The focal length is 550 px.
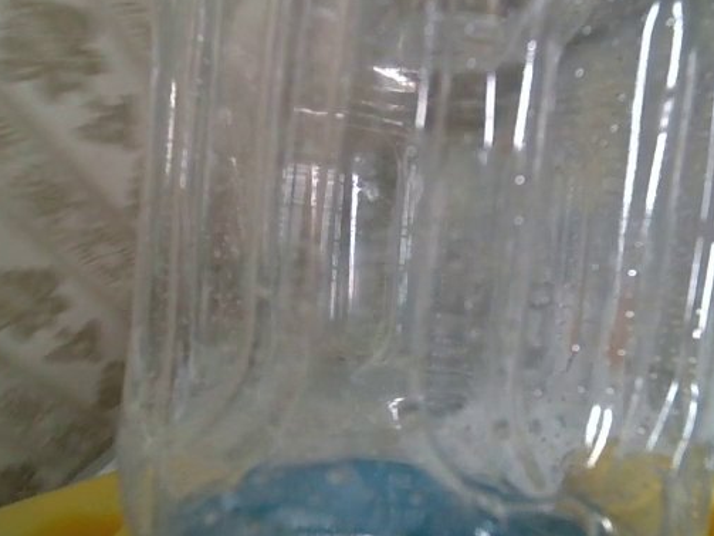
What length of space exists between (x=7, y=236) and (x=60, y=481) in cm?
26.3

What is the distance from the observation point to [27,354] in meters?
0.464

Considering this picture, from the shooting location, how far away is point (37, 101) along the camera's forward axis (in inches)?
15.14

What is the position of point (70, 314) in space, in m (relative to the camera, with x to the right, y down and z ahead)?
(-0.240, 0.039, 0.469)

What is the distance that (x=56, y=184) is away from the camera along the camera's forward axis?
415 millimetres

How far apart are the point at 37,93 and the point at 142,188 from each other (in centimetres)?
10.2

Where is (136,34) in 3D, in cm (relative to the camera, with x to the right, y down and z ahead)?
(-15.8, -16.8, 40.1)

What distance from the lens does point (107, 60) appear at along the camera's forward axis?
1.302 ft

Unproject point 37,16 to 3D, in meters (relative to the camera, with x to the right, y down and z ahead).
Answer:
(-0.207, -0.163, 0.362)

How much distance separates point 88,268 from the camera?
0.460 meters

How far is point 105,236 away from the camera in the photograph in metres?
0.456

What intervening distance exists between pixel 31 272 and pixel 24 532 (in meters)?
0.428

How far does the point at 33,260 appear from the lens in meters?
0.431

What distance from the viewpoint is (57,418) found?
1.664 ft

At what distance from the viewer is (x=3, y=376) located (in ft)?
1.509
